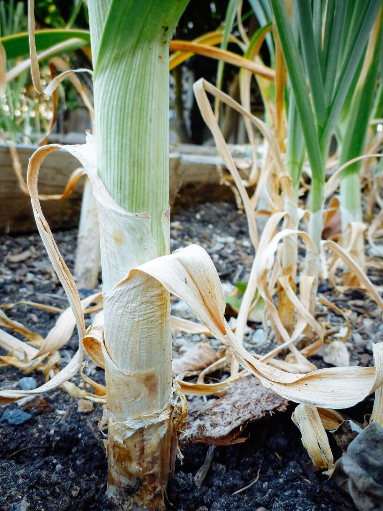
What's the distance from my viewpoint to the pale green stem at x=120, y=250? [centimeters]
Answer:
26.2 centimeters
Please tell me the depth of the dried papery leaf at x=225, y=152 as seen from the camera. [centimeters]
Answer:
38.9 centimeters
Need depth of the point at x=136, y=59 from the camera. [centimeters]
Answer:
24.8 centimeters
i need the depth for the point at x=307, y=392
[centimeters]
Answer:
26.5 centimeters
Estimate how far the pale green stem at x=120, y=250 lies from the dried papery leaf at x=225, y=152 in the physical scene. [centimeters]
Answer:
16.4 centimeters
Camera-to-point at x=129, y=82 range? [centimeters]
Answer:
24.9 centimeters
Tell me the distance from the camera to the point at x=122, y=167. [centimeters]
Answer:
25.5 centimeters
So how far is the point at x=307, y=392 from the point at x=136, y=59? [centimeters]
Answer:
20.0 centimeters
